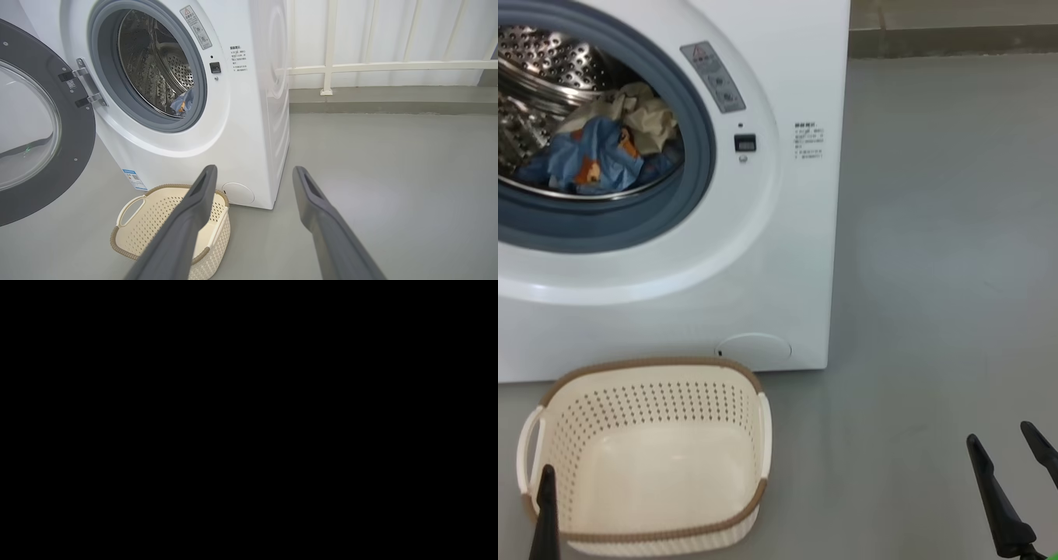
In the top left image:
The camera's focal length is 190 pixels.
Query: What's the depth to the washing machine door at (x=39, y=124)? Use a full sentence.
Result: The z-distance from the camera to the washing machine door at (x=39, y=124) is 41.5 cm.
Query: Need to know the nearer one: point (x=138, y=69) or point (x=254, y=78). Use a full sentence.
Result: In the comparison between point (x=138, y=69) and point (x=254, y=78), the closer to the camera is point (x=254, y=78).
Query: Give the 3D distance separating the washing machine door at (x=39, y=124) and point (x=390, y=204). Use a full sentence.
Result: A string stretched from the washing machine door at (x=39, y=124) to point (x=390, y=204) would measure 94.8 cm.
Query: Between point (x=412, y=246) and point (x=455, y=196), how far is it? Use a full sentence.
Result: The real-world distance between point (x=455, y=196) and point (x=412, y=246) is approximately 25.7 cm.
